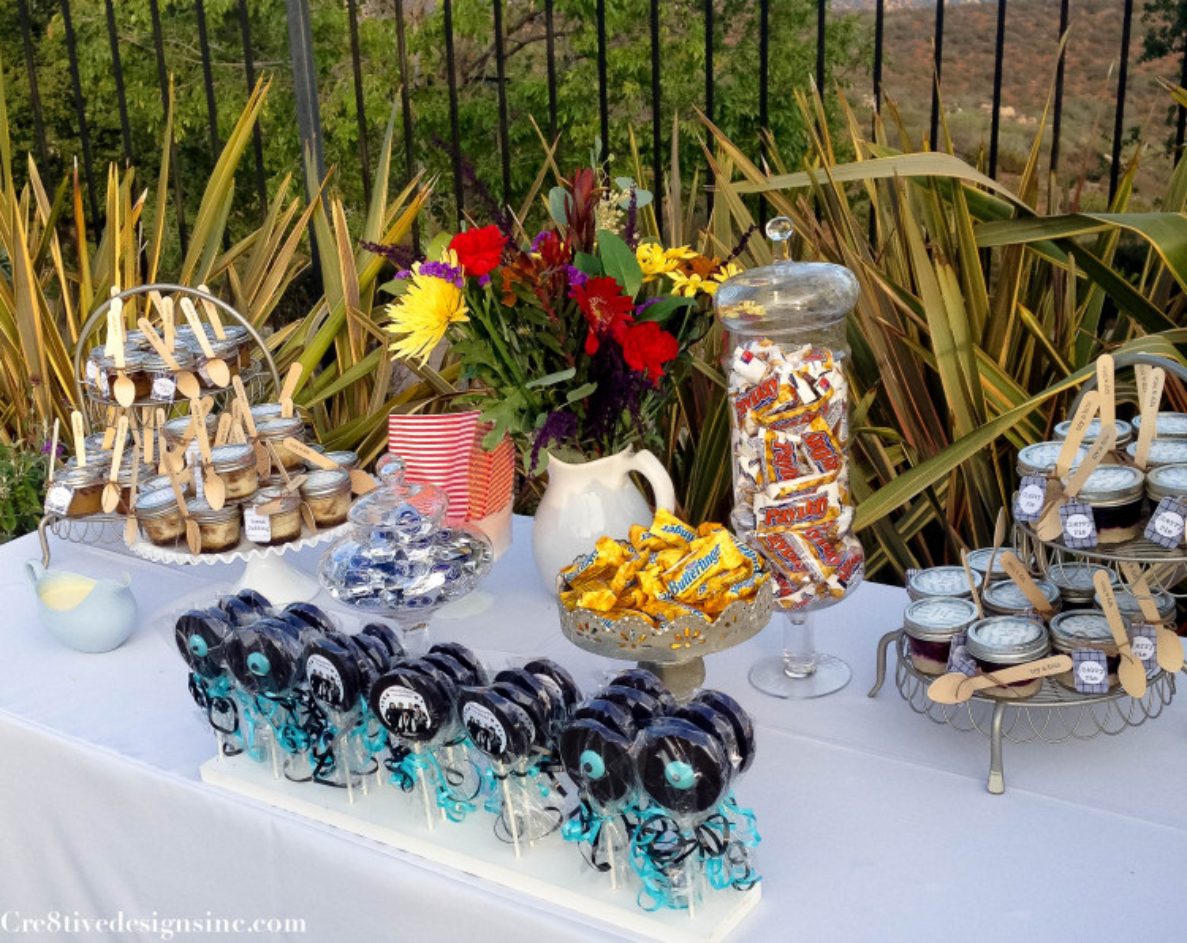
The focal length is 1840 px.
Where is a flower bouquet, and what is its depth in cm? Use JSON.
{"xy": [564, 321], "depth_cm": 186.3}
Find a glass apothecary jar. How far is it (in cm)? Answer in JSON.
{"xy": [795, 445], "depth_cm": 173.6}
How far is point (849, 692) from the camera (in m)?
1.801
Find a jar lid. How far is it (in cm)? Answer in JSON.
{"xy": [785, 293], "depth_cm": 178.7}
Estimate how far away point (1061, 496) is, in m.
1.602
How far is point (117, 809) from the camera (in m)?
1.782
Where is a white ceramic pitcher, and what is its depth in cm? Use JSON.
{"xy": [592, 507], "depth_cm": 194.9}
